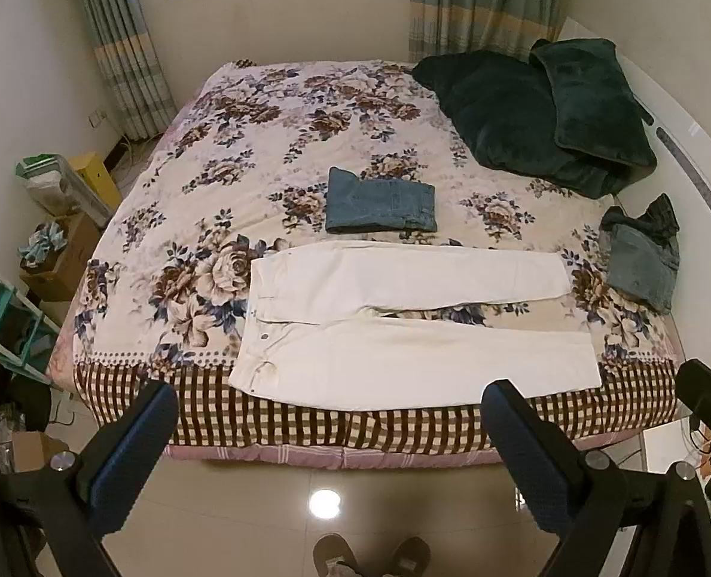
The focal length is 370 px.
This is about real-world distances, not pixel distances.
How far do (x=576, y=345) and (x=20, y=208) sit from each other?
89.19 inches

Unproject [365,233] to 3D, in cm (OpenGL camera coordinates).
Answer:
(2.6, 14.7, -97.1)

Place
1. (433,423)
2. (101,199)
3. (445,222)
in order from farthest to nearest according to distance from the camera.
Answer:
1. (101,199)
2. (445,222)
3. (433,423)

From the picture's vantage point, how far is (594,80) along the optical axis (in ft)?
3.100

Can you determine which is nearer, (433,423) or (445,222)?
(433,423)

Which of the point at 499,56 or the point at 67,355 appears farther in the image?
the point at 499,56

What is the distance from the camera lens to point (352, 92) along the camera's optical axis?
4.645 ft

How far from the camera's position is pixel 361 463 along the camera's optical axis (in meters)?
0.705

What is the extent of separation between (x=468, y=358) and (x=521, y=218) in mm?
505

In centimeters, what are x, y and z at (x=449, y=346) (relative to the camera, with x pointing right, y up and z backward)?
(20.7, -12.8, -77.5)

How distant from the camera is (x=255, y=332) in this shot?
0.788m

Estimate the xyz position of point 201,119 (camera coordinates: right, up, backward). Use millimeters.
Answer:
(-655, 725, -1352)

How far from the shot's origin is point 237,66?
5.304 feet

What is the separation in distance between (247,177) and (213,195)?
0.127 meters

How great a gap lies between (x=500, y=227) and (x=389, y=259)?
355 millimetres

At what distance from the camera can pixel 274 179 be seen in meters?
1.093

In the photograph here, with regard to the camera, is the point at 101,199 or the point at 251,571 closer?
the point at 251,571

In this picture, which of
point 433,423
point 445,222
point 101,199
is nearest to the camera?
point 433,423

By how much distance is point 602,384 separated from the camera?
0.704m

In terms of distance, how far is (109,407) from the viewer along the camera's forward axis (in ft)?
2.292

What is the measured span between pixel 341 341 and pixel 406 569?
73.4 centimetres

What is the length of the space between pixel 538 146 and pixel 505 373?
0.780m

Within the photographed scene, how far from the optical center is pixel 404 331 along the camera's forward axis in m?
0.796
